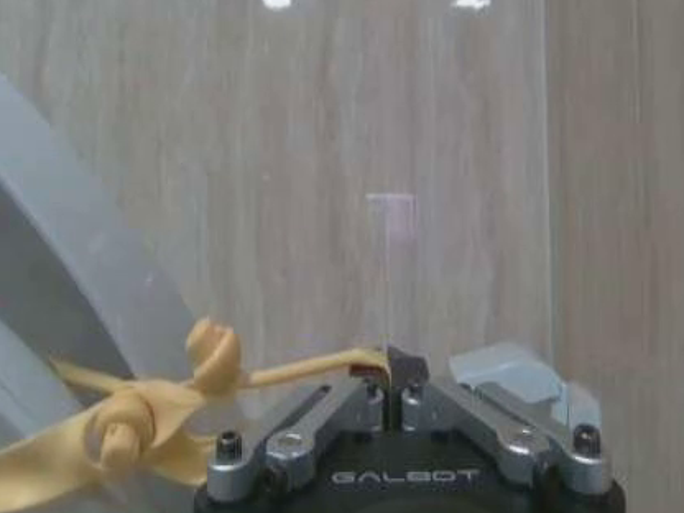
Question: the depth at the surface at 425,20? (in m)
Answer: 0.726 meters

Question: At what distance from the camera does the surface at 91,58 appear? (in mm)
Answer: 741 millimeters

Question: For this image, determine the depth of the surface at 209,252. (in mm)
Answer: 729 millimeters

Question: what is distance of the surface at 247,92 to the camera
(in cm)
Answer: 73.5 centimeters

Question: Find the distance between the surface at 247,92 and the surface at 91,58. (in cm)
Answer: 22.1 centimeters

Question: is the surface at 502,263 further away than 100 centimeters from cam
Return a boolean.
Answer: false

